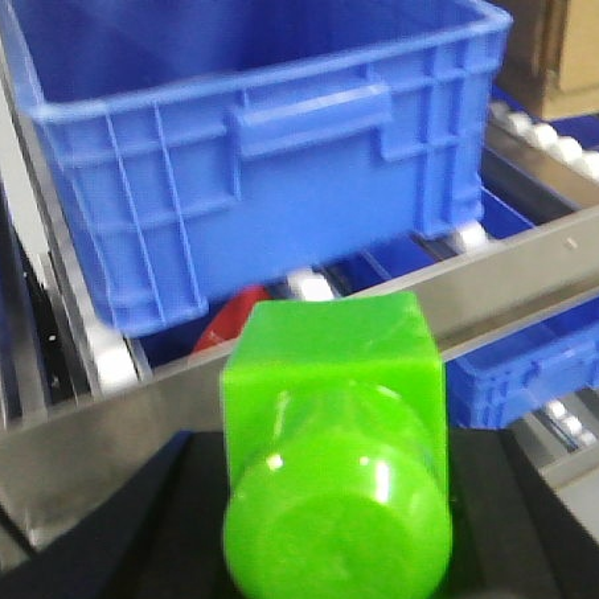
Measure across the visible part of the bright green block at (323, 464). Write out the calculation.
True size ≈ 3.3 cm
Edge pixels: (227, 466), (448, 462)
Size in pixels = √((448 − 227)² + (466 − 462)²) = 221 px
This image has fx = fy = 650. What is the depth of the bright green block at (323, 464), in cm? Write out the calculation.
Distance from the camera = focal length × true size ÷ size in pixels = 650 × 3.3 ÷ 221 = 9.7 cm
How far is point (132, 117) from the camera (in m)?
0.38
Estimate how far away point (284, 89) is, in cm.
40.8
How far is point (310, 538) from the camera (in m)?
0.08
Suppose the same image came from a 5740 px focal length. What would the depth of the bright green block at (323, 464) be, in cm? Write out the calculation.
Distance from the camera = focal length × true size ÷ size in pixels = 5740 × 3.3 ÷ 221 = 85.7 cm
